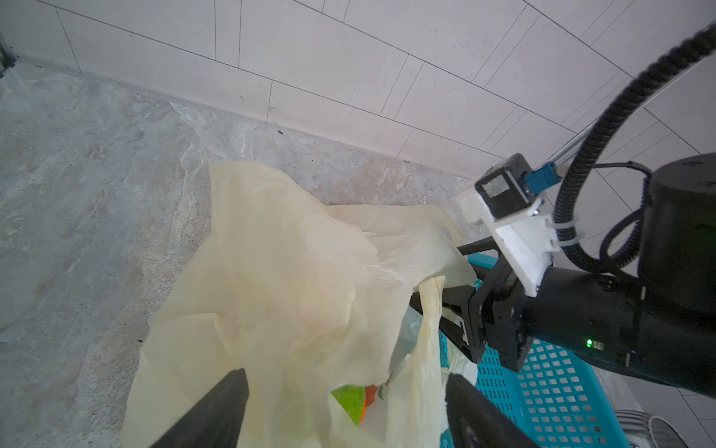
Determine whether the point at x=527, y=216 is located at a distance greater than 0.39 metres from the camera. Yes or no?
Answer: no
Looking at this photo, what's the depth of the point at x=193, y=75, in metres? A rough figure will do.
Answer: 0.44 metres.
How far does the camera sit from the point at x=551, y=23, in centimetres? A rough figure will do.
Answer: 45 centimetres from the camera.
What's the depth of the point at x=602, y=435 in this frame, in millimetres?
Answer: It's 302 millimetres away.
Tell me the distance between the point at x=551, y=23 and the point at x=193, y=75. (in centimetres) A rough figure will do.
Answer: It comes to 64 centimetres.
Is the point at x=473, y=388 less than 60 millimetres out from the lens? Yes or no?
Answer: no
